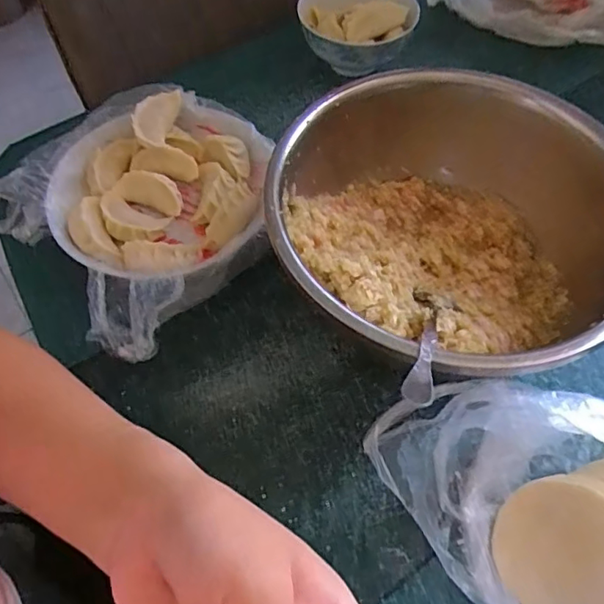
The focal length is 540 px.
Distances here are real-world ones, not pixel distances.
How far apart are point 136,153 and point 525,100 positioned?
33.7 cm

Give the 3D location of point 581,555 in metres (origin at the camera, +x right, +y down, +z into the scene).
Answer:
(0.162, 0.146, 0.319)

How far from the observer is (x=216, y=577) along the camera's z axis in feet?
0.587

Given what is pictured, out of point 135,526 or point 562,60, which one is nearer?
point 135,526

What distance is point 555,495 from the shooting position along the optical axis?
1.082ft

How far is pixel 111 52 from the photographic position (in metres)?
0.828

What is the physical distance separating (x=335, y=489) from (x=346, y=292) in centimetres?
13.2

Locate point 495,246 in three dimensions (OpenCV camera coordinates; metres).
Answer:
(0.163, -0.048, 0.452)

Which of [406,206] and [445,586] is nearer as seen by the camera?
[445,586]

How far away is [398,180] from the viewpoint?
0.486 meters

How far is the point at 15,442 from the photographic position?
257 millimetres

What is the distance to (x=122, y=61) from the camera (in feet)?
2.816

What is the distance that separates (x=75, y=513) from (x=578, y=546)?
0.277m

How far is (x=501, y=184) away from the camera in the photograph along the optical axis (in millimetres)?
475

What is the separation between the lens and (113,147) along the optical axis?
48.9 cm

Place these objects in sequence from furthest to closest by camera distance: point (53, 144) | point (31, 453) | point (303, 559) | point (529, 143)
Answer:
point (53, 144)
point (529, 143)
point (31, 453)
point (303, 559)

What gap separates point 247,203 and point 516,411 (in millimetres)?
262

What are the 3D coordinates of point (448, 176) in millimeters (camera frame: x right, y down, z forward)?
(132, -114, 483)

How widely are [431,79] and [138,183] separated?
0.860 feet

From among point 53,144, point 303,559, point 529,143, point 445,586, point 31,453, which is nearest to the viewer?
point 303,559

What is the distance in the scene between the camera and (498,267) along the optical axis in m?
0.436

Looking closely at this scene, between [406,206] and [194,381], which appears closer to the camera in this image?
[194,381]

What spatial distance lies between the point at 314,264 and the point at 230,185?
145 mm
